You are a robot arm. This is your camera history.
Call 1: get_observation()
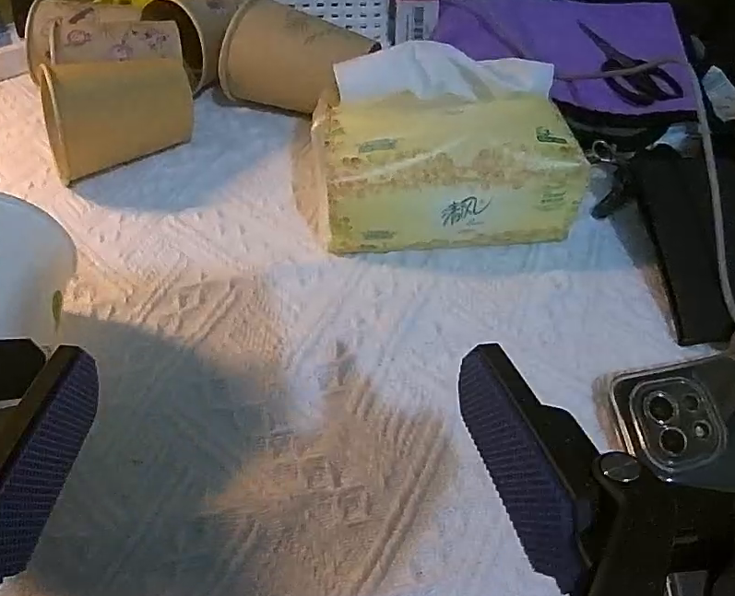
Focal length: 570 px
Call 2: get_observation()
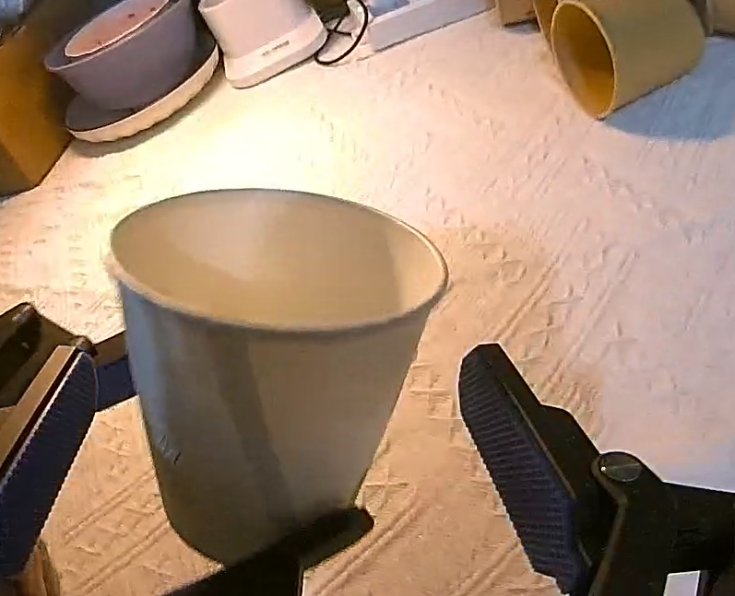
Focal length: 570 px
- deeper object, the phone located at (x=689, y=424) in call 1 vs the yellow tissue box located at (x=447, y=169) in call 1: the yellow tissue box
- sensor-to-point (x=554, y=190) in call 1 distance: 240 millimetres
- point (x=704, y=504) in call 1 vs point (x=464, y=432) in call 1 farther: point (x=464, y=432) in call 1
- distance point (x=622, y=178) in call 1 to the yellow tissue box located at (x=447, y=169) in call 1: 117 millimetres
